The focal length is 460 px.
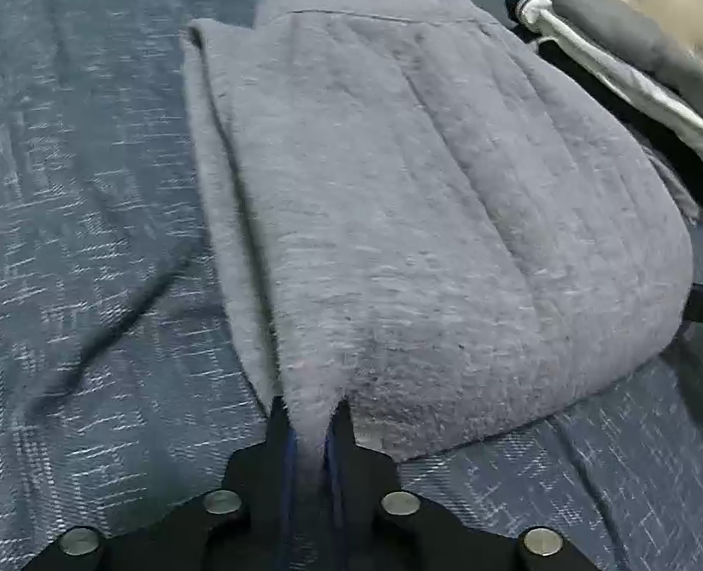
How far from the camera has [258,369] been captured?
14.8cm

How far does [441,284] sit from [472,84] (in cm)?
10.7

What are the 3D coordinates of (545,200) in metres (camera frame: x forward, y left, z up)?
(0.177, -0.079, 0.034)

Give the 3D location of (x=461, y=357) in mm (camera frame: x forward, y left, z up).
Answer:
(139, -34, -22)

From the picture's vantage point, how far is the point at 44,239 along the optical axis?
0.150m

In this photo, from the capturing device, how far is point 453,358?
138mm

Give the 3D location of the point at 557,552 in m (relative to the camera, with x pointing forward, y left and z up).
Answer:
(0.064, -0.036, -0.045)

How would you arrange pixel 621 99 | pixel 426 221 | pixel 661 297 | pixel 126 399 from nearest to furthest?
pixel 126 399 < pixel 426 221 < pixel 661 297 < pixel 621 99

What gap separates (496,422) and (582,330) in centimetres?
4.7

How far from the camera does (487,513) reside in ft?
0.486

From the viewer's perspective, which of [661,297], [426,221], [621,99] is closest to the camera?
[426,221]

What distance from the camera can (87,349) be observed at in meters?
0.136

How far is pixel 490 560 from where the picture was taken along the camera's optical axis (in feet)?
0.220

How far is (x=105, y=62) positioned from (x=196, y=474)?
231mm

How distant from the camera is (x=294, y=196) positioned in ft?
0.484

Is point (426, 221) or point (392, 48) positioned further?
point (392, 48)

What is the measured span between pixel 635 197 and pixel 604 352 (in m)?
0.082

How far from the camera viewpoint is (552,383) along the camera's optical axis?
15.8 cm

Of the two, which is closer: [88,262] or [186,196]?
[88,262]

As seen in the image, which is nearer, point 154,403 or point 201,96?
point 154,403

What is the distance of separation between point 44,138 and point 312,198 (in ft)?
0.448

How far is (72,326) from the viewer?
5.42 inches

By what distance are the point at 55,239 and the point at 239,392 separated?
3.64 inches
